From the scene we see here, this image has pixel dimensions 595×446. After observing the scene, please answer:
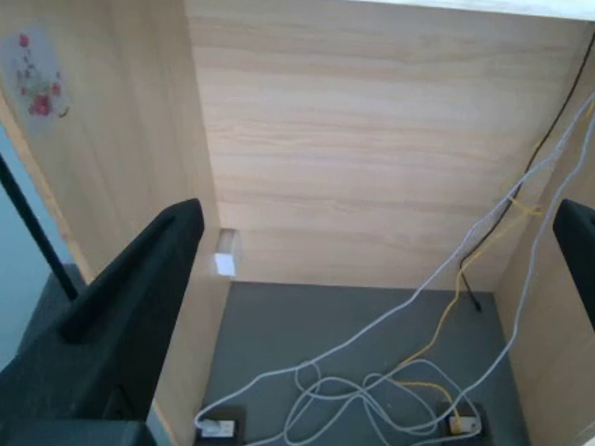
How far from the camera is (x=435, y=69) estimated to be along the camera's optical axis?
2.927 feet

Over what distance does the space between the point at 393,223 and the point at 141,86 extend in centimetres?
68.1

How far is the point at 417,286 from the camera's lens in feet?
4.371

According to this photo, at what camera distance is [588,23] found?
31.67 inches

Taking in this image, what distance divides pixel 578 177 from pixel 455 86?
0.314m

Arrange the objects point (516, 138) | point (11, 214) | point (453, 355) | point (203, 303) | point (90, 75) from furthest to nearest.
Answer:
point (11, 214), point (453, 355), point (203, 303), point (516, 138), point (90, 75)

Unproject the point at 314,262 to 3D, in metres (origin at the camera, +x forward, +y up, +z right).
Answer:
(1.296, -0.114, 0.050)

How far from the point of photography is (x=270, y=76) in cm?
93.6

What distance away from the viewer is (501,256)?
1224 mm

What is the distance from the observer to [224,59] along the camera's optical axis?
92.0cm

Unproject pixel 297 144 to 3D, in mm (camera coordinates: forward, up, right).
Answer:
(1034, 163, 4)

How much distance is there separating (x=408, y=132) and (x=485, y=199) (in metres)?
0.271

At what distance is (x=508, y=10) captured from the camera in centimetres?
29.7

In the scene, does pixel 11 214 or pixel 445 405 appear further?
pixel 11 214

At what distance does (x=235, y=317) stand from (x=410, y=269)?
0.489 metres

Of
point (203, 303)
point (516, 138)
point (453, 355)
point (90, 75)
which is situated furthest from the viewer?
point (453, 355)

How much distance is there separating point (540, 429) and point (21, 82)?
1137 mm

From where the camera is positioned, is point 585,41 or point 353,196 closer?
point 585,41

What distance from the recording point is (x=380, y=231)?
1194mm

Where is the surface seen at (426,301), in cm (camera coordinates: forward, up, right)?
(130.4, -22.7, 36.6)

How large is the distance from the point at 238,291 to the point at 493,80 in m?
0.842

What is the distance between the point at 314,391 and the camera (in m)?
1.151

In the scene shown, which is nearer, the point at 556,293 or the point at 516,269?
the point at 556,293
